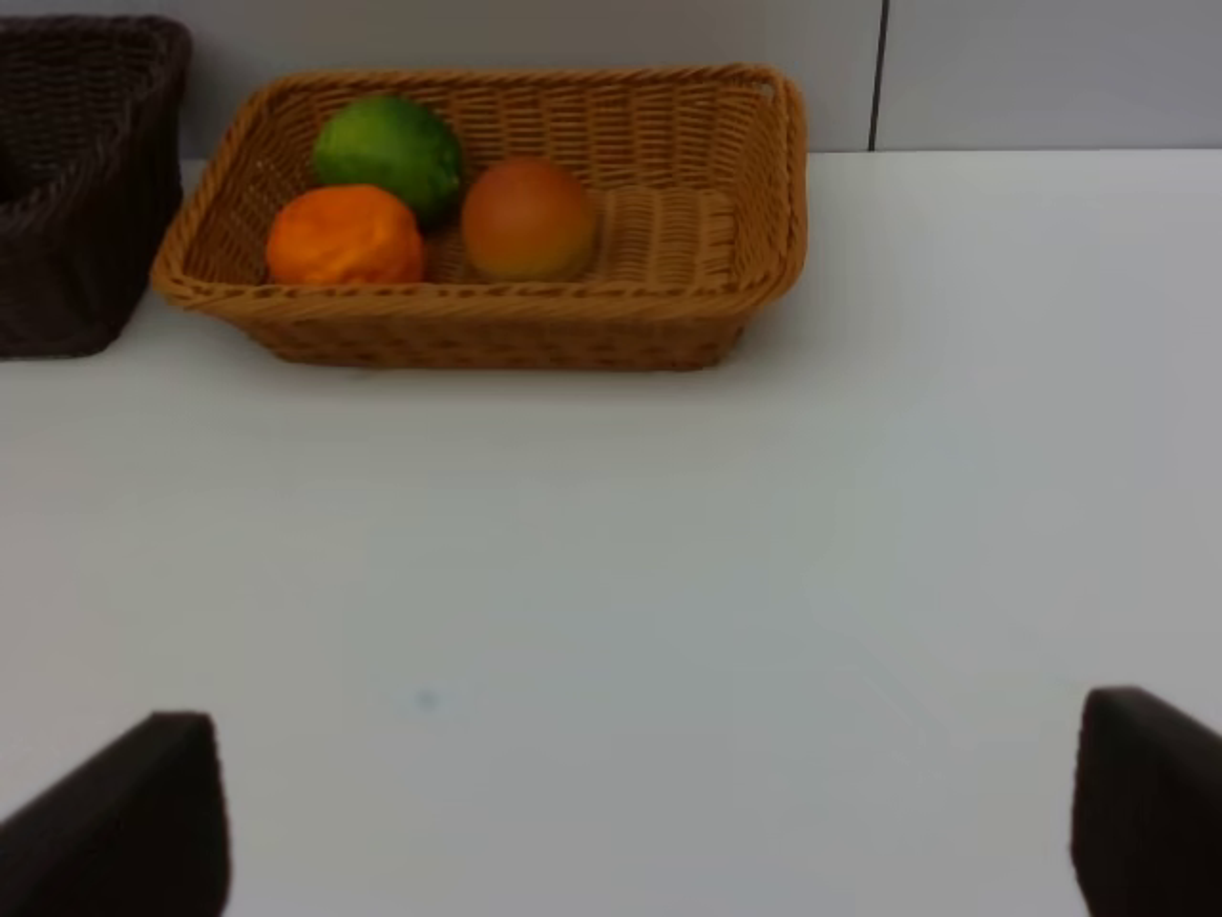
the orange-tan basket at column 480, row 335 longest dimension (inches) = 12
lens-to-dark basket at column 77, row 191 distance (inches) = 21
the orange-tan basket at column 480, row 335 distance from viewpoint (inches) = 21
